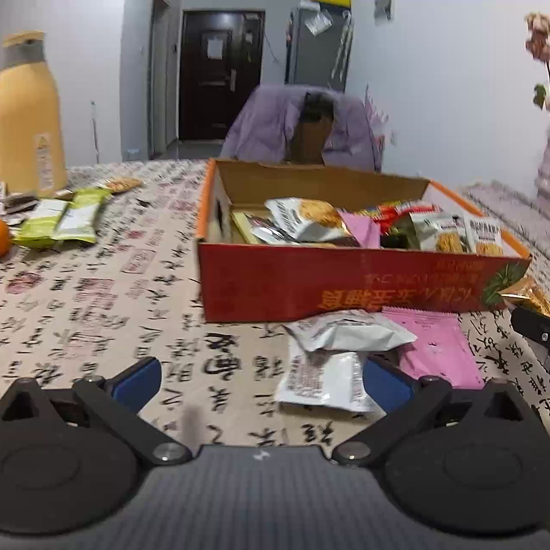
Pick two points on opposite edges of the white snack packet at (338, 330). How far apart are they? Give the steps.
True size ≈ 8.6 cm
Edge pixels: (287, 330), (408, 330)
Apparent size = 408 − 287 = 121 px
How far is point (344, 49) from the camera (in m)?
2.325
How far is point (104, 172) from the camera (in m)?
0.565
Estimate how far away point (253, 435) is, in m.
0.166
